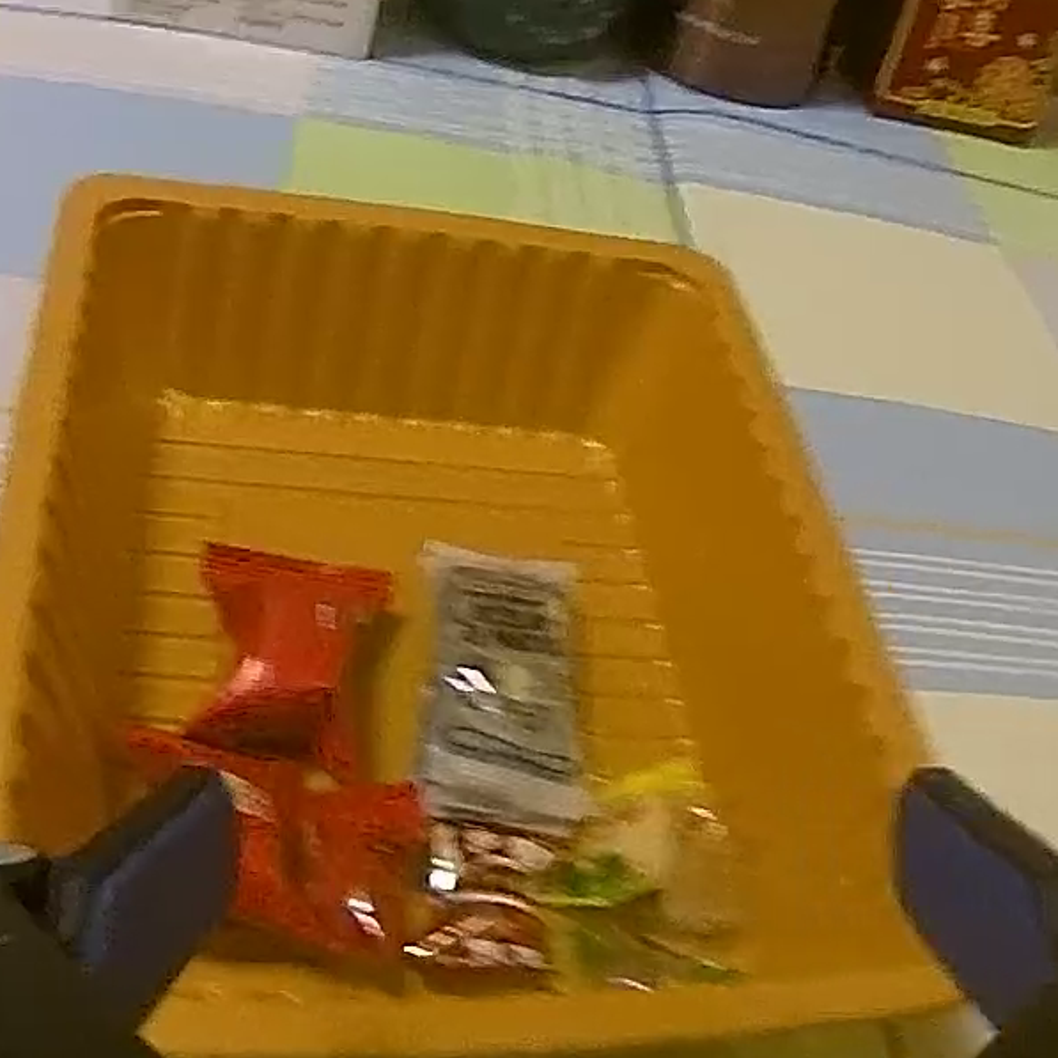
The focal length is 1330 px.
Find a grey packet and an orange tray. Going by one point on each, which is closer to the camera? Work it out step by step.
Grey packet: pixel (498, 676), depth ≈ 33.4 cm
Orange tray: pixel (410, 268), depth ≈ 40.8 cm
Comparison: 33.4 < 40.8
Answer: grey packet
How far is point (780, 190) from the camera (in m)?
0.617
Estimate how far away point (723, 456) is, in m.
0.388
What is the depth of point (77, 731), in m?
0.279
